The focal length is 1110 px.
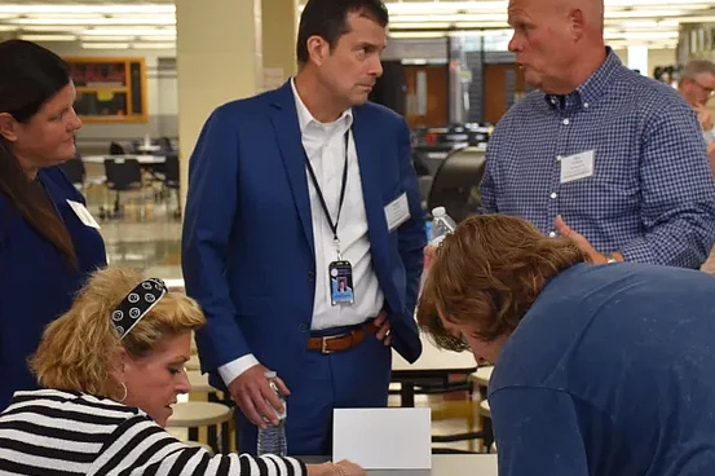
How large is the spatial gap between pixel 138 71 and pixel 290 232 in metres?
29.8

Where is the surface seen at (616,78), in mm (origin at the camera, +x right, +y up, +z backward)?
(636, 393, -2726)

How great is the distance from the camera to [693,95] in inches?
303

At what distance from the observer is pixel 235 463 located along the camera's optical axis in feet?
5.50

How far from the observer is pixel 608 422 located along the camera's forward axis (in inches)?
55.4

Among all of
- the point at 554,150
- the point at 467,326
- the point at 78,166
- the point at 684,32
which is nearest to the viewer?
the point at 467,326

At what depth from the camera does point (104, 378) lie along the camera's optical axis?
1.70m

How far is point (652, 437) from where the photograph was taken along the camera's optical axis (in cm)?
140

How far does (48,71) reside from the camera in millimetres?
2391

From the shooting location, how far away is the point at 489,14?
21443 millimetres

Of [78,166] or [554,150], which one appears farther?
[78,166]

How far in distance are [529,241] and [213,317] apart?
1175 mm

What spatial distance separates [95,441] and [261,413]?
3.06 feet

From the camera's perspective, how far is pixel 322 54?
2.67 metres

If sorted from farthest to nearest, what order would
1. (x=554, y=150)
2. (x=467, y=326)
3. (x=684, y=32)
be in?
(x=684, y=32), (x=554, y=150), (x=467, y=326)

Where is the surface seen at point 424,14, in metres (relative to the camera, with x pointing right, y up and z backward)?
(1.30, 4.29, -21.48)

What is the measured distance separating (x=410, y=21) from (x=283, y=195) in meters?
21.2

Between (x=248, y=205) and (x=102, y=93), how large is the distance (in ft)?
97.6

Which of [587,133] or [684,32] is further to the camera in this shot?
[684,32]

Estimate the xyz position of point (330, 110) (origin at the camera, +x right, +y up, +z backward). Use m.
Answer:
(-0.07, 0.31, -2.73)

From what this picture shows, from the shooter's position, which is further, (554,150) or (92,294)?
(554,150)

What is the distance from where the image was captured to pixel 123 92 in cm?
3146

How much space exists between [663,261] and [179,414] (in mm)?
2424
